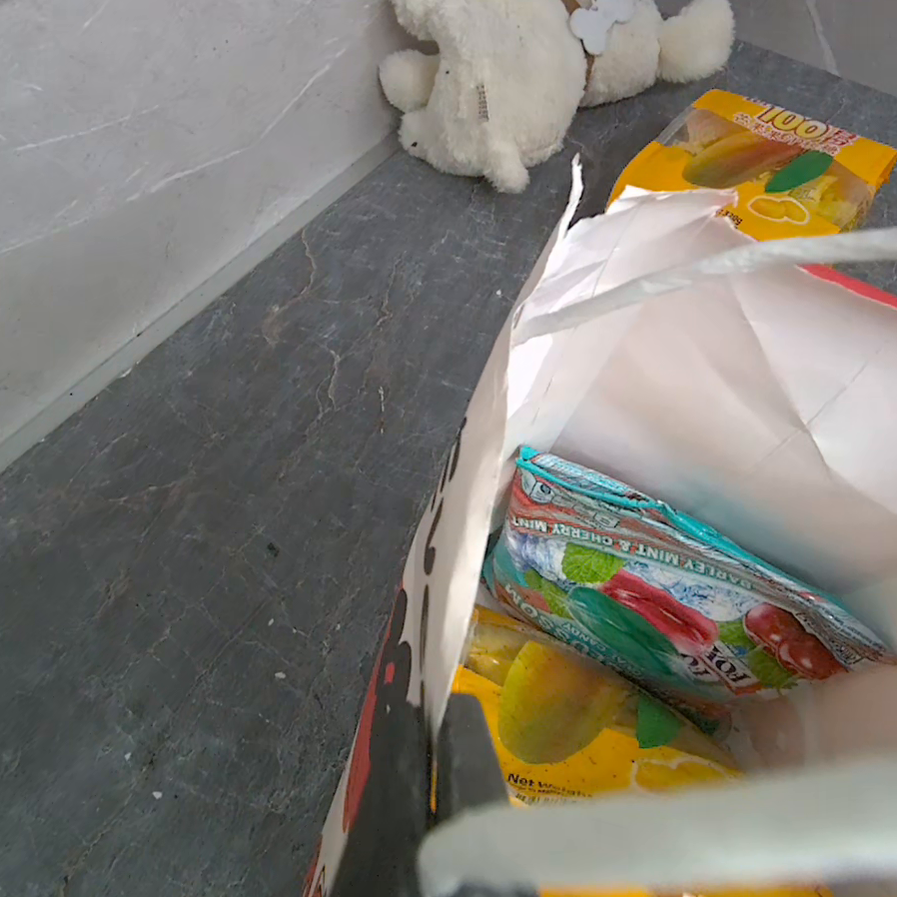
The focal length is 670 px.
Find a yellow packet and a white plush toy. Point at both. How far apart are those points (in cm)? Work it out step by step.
Yellow packet: at (806, 175), depth ≈ 42.8 cm
White plush toy: at (552, 46), depth ≈ 49.5 cm
Offset across the image ≈ 18.4 cm
Depth offset = 49.5 - 42.8 = 6.7 cm
Distance = √(offset across the image² + depth offset²) = √(18.4² + 6.7²) = 19.6 cm
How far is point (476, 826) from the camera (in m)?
0.065
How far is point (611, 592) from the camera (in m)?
0.219
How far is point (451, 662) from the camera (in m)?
0.088
